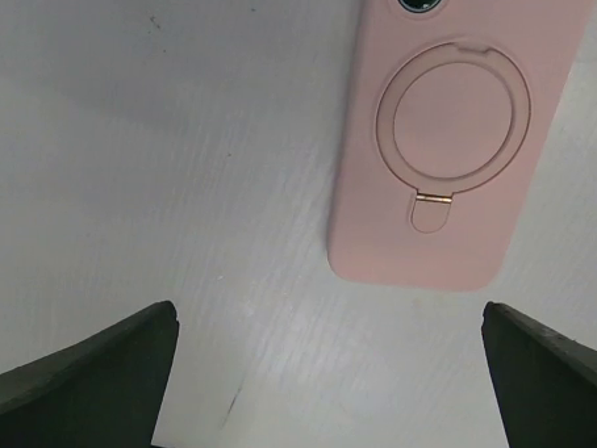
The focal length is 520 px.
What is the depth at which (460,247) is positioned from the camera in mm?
216

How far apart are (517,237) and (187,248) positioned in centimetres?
14.3

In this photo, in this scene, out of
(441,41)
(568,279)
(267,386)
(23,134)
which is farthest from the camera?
(267,386)

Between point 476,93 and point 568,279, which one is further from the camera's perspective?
point 568,279

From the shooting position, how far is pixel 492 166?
20.1 centimetres

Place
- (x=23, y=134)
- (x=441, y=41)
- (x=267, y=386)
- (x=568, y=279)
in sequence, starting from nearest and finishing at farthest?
(x=441, y=41)
(x=23, y=134)
(x=568, y=279)
(x=267, y=386)

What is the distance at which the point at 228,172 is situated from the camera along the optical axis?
0.207m

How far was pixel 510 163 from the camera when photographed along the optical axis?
0.199 m

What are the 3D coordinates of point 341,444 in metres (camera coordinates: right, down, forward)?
(0.024, 0.125, 0.285)

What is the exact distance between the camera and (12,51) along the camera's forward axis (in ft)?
0.613

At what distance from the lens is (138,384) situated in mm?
122

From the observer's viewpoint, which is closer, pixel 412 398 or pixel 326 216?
pixel 326 216

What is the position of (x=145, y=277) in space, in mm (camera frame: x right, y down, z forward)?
(-67, 24, 231)

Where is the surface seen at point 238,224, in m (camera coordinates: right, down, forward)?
(-0.025, 0.000, 0.218)

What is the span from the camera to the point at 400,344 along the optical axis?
24.9 centimetres

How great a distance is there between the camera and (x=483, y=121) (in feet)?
0.635

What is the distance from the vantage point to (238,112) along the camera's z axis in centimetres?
19.5

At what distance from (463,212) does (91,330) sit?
178mm

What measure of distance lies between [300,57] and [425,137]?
0.055 m

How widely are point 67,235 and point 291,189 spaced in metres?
0.096

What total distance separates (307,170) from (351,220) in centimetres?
2.7

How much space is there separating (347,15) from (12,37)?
0.114 metres
